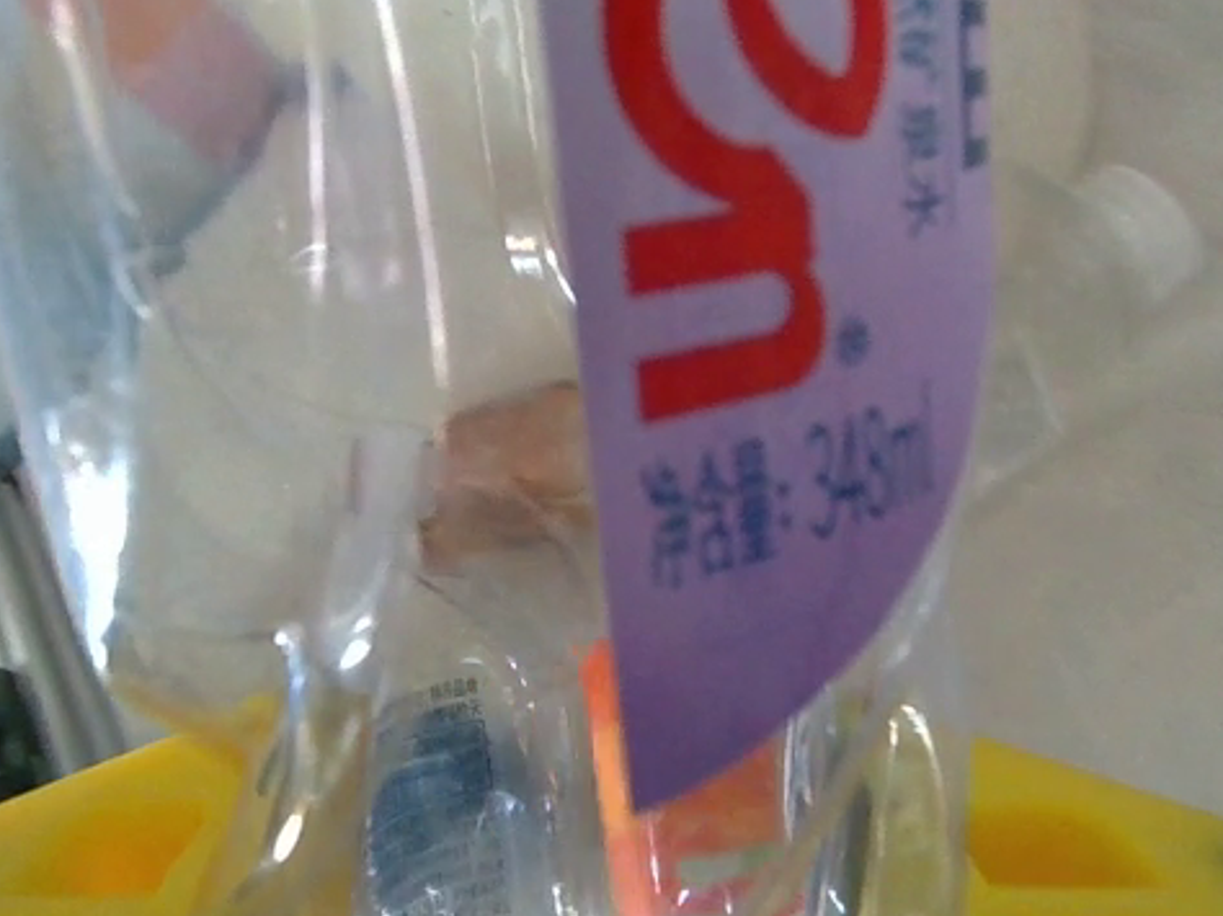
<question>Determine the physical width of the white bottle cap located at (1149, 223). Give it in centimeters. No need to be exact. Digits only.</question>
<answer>2</answer>
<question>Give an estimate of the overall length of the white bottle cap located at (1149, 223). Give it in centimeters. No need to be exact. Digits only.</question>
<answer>4</answer>
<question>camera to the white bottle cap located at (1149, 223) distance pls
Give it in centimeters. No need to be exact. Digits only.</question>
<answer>28</answer>
